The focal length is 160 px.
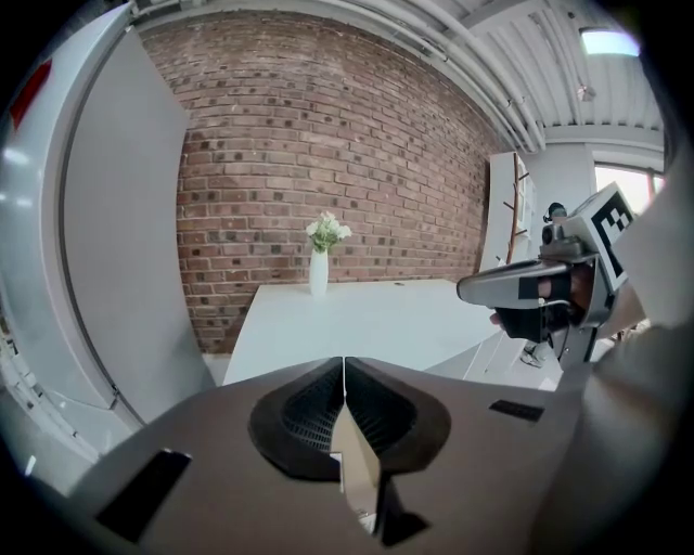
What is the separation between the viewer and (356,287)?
0.789 metres

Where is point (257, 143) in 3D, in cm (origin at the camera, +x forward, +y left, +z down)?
(52.8, 36.9, -57.6)

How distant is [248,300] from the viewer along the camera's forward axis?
0.712 m

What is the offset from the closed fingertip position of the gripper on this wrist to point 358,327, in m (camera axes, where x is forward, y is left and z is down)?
(0.341, -0.032, 0.087)

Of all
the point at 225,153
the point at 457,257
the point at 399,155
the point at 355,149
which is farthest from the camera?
the point at 457,257

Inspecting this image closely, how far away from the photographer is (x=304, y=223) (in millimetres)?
708

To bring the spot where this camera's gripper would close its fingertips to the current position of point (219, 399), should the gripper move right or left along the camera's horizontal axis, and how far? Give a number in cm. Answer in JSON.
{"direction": "left", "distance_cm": 5.8}

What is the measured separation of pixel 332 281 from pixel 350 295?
186 mm

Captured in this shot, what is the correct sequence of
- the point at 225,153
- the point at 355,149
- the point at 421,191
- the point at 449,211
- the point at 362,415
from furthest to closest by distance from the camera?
the point at 449,211 > the point at 421,191 > the point at 355,149 > the point at 225,153 > the point at 362,415

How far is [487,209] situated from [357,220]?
1.423 m

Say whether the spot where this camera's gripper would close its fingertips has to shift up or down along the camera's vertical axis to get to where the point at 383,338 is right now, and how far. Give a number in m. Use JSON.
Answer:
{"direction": "down", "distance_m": 0.104}

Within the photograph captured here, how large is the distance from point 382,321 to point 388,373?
1.434 ft

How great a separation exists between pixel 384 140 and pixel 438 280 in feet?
3.174

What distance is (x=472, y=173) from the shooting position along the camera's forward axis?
1014 millimetres

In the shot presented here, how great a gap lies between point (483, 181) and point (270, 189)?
5.650 ft

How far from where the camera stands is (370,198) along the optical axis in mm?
783

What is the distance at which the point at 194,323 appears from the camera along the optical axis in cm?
63.2

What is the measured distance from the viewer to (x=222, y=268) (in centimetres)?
62.9

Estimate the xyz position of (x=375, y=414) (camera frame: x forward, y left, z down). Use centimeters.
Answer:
(7.0, -1.6, 7.1)

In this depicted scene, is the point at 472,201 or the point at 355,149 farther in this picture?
the point at 472,201

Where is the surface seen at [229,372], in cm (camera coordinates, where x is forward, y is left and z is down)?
(24.4, 21.6, 17.6)

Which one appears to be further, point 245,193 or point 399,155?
point 399,155

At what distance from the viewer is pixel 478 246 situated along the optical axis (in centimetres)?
127.6

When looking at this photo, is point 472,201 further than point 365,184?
Yes

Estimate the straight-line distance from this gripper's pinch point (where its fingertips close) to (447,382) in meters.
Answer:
0.064

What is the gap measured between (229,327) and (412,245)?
1.135 meters

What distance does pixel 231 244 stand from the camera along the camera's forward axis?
61.7 cm
